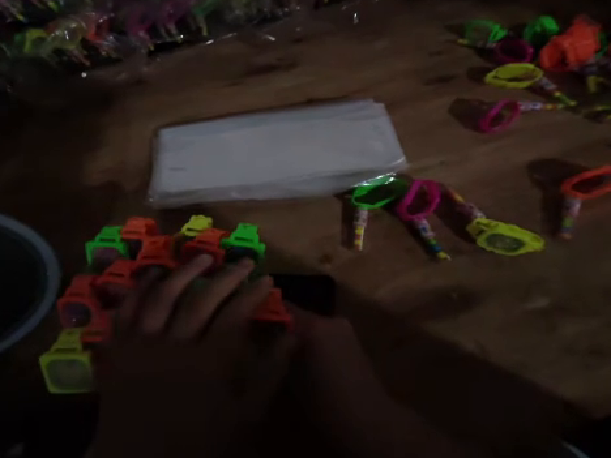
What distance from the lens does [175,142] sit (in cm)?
46.9

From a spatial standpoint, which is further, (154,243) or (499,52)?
(499,52)

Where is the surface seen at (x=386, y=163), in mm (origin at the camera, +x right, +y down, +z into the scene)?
(86, -95, 430)

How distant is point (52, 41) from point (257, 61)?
11.49 inches

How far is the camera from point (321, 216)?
418 millimetres

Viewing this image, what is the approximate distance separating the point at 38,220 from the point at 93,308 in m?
0.26

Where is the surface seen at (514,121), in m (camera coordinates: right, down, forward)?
(0.236, -0.163, 0.449)

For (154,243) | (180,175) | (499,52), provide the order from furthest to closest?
(499,52), (180,175), (154,243)

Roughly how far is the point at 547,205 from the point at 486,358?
0.20 metres

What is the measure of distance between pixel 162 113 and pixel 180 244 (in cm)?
31.6

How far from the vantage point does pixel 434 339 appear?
1.177 ft

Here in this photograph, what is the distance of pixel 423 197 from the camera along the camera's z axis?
411 mm

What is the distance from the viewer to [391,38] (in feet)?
1.80

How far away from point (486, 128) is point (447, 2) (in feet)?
1.13

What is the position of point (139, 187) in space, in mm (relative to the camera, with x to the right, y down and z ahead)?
(-192, -64, 456)

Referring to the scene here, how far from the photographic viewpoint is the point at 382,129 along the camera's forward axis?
1.482ft

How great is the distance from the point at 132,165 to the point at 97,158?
5.8 cm

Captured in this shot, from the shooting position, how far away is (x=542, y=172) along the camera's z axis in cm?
42.2

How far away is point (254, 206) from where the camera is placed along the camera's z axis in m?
0.42

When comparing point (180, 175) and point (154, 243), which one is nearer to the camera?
point (154, 243)

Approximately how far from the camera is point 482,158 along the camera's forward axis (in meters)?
0.43

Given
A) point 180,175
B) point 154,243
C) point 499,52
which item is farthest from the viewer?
point 499,52
